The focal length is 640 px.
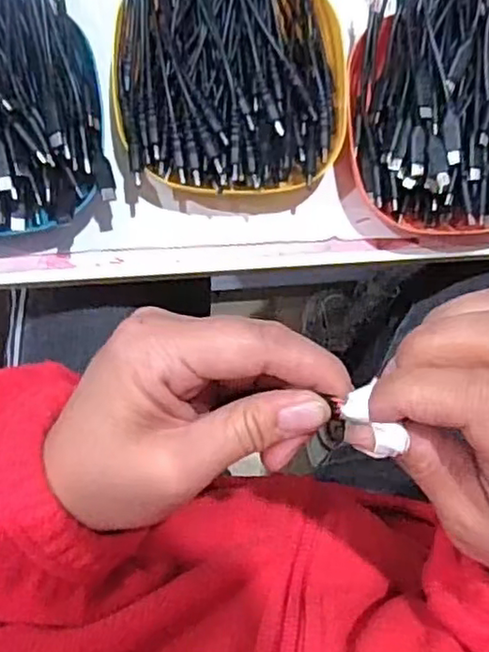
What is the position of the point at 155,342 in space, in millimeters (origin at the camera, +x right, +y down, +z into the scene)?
(-30, 6, 212)

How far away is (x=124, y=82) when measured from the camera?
39.4cm

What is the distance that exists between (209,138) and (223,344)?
0.20m

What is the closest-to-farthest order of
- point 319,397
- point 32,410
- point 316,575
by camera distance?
point 319,397, point 32,410, point 316,575

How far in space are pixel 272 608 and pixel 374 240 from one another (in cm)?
24.8

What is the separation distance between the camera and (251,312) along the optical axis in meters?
0.92

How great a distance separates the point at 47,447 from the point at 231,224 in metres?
0.22

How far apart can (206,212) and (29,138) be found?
0.371 ft

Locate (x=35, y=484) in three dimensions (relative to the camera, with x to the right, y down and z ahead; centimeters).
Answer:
(-7.6, 5.7, 22.3)

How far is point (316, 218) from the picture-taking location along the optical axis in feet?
1.40

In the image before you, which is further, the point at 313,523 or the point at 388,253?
the point at 388,253

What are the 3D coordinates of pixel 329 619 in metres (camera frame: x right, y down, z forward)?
(0.038, 0.131, 0.274)

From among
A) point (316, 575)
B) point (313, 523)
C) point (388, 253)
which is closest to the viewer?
point (316, 575)

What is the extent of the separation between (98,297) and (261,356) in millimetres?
293

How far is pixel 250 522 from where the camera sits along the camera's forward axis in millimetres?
321

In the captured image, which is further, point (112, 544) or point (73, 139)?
point (73, 139)

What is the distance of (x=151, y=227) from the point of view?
412mm

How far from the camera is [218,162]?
14.87 inches

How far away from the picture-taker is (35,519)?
221 millimetres

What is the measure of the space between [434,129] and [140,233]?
0.18 metres

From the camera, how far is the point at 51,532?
221 mm

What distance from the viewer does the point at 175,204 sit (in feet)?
1.36
